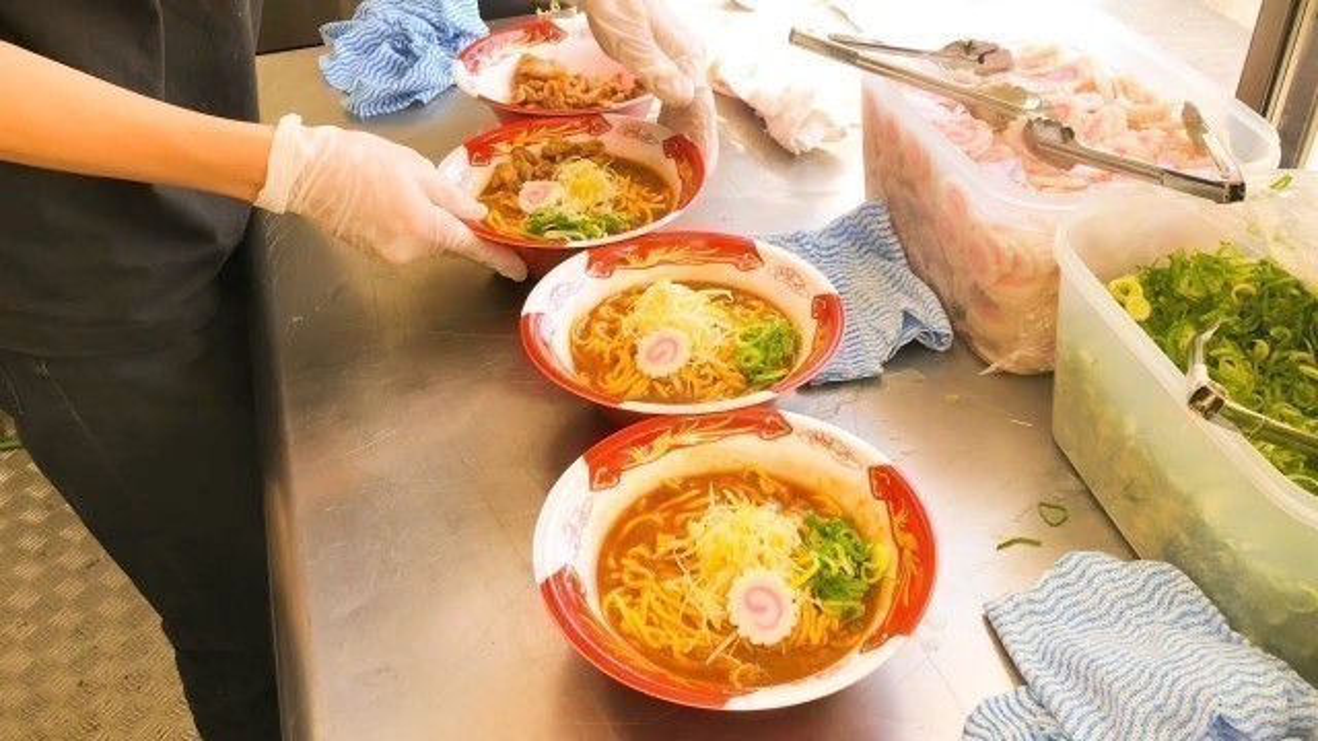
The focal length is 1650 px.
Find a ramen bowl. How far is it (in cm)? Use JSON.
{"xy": [699, 457], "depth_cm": 90.1}
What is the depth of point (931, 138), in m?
1.04
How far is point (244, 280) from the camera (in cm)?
117.1
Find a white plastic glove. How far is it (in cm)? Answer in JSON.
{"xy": [375, 196], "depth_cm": 101.7}
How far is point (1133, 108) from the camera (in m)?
1.04
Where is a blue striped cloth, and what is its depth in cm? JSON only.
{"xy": [870, 291], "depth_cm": 108.2}
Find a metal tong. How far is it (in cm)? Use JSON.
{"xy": [1041, 120], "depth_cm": 99.0}
